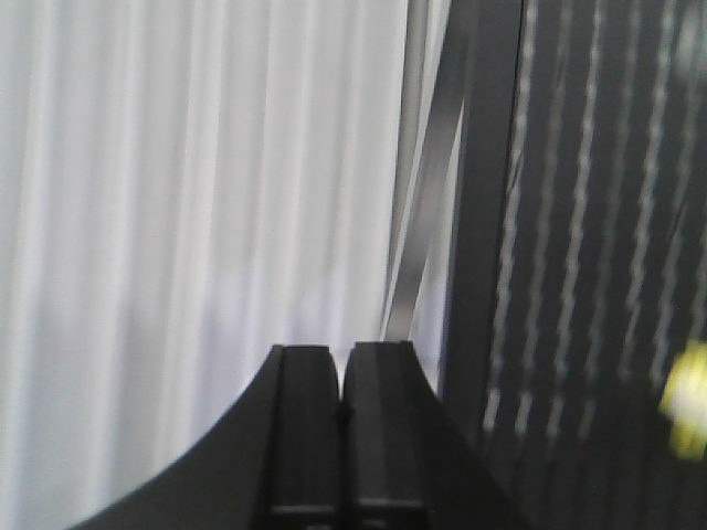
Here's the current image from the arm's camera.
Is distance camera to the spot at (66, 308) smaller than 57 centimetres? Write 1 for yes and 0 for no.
0
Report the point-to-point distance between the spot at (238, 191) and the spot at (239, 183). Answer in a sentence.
My estimate is 1.4 centimetres.
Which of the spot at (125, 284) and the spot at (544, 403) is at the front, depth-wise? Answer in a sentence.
It looks like the spot at (544, 403) is nearer.
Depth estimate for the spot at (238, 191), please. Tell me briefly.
Estimated at 100.5 centimetres.
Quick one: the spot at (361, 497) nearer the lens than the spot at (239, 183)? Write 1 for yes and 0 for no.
1
